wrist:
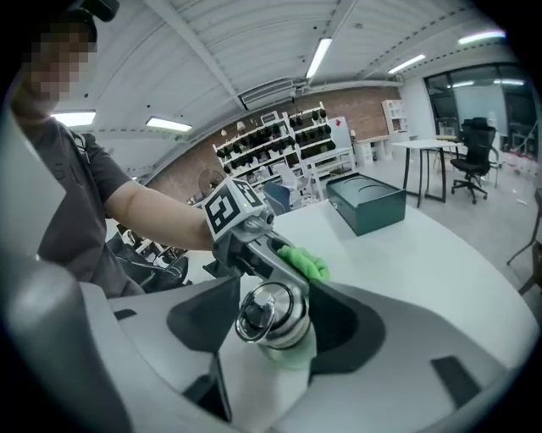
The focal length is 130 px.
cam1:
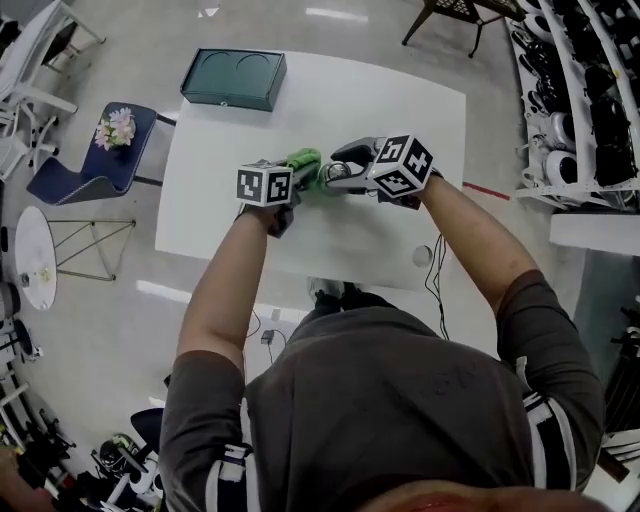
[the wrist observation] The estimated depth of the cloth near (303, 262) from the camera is 0.16 m.
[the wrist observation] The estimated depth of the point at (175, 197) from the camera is 4.14 m.
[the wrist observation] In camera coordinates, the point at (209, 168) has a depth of 3.76 m.
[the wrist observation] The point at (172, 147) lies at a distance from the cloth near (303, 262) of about 5.29 m.
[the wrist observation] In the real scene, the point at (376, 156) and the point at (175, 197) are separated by 7.17 m, point to point.
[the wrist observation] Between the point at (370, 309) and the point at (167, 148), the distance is 5.32 m.
